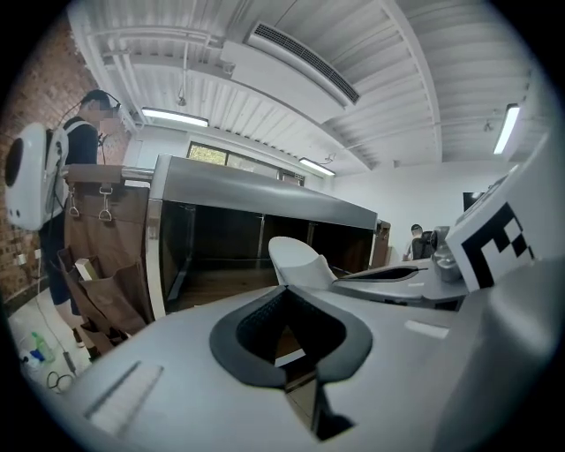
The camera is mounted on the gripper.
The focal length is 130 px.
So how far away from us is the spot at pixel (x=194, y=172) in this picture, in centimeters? Roughly 19.7 cm from the viewpoint.
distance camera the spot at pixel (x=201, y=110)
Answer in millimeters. The spot at pixel (x=201, y=110) sits about 1832 mm away.
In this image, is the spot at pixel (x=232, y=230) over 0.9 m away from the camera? no
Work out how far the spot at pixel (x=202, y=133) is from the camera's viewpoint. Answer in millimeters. Looks like 2320 mm.
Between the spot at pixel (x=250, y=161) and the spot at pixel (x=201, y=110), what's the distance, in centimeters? Estimated: 170.1 cm.
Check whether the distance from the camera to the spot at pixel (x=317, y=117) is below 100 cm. no
